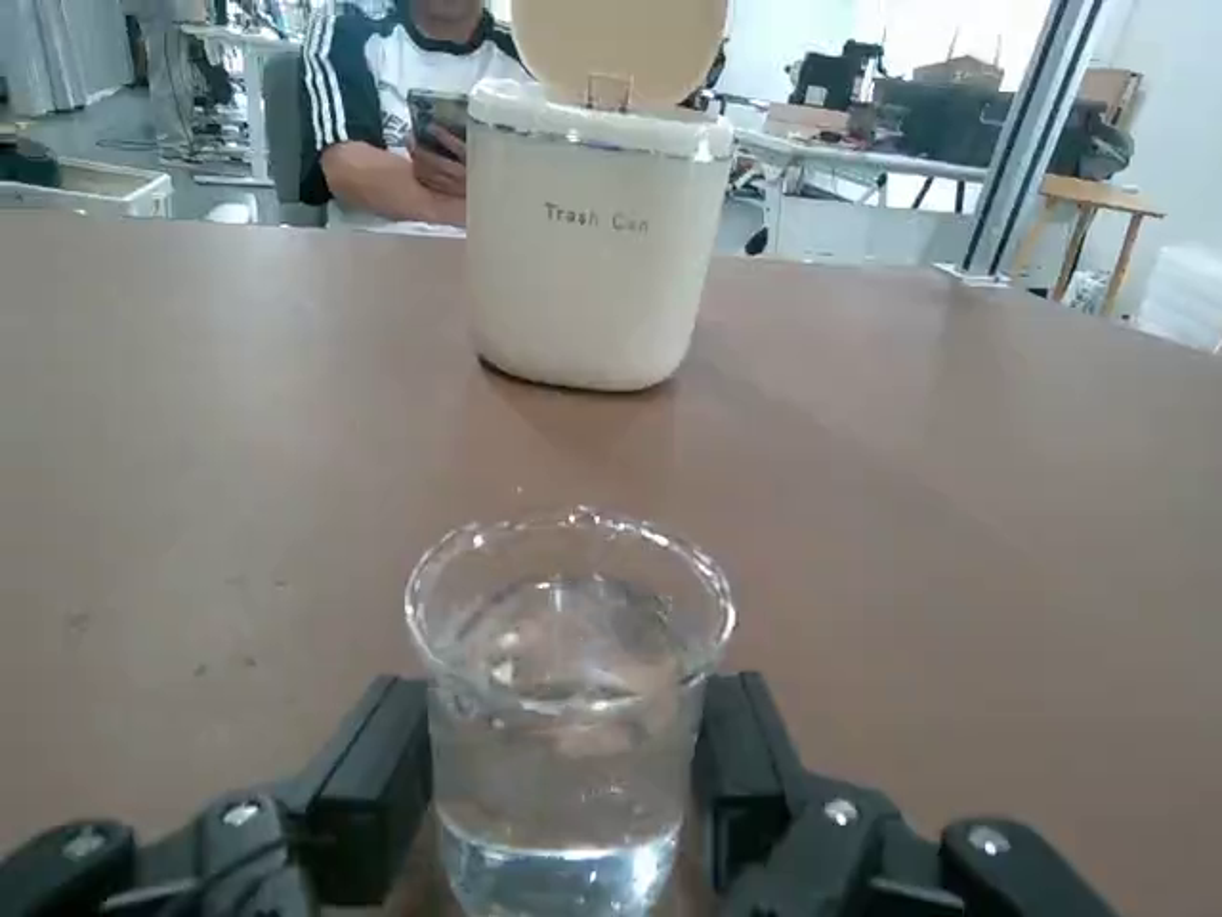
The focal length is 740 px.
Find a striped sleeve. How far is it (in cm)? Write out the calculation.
Position in the image: (340, 109)
Endpoints: (302, 105), (379, 105)
Apparent size = 379 - 302 = 77 px
Actual size ≈ 10.8 cm
Depth = focal length * actual size / apparent size = 740 * 10.8 / 77 = 103.8 cm
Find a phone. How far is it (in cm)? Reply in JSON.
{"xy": [443, 109], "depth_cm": 93.9}
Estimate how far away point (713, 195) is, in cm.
35.4
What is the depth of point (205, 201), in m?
3.813
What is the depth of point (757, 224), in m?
5.127
